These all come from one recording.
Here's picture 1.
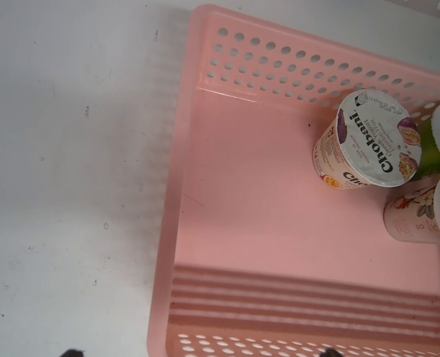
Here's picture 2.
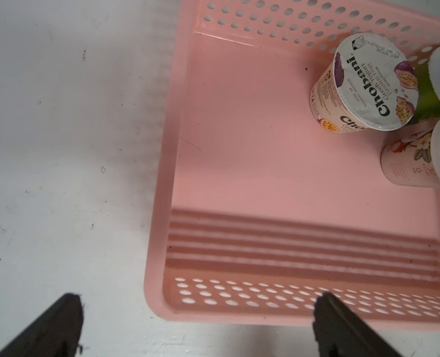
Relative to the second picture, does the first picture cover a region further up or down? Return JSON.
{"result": "up"}
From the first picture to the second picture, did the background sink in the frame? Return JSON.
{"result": "no"}
